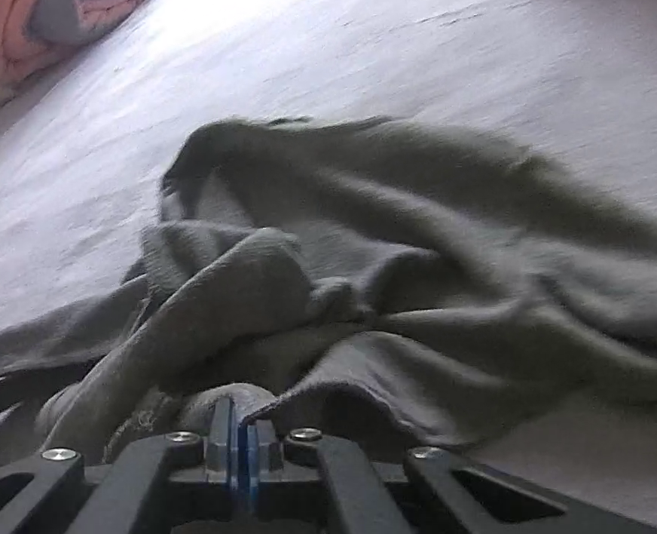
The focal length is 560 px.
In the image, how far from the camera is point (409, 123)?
319mm

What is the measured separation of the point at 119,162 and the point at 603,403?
504mm

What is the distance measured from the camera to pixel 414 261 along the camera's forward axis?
263mm

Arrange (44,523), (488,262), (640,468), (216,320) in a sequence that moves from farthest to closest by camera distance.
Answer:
1. (488,262)
2. (216,320)
3. (640,468)
4. (44,523)

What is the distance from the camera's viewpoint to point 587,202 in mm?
247

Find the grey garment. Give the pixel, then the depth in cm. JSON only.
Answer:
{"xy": [396, 277], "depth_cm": 26.2}

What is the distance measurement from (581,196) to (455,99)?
0.523 feet

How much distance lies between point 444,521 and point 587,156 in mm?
271

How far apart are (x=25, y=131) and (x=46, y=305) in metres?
0.569

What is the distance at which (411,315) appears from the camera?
23.7cm

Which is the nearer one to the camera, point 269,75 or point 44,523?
point 44,523

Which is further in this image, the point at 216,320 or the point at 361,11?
the point at 361,11

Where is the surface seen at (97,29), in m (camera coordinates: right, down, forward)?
(-0.505, -0.546, 1.112)

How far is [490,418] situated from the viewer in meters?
0.211

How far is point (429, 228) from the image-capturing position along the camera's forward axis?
0.888 ft

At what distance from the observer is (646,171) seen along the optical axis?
0.870 feet

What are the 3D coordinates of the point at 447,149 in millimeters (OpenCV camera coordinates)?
(65, -63, 295)

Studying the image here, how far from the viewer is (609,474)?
177 mm
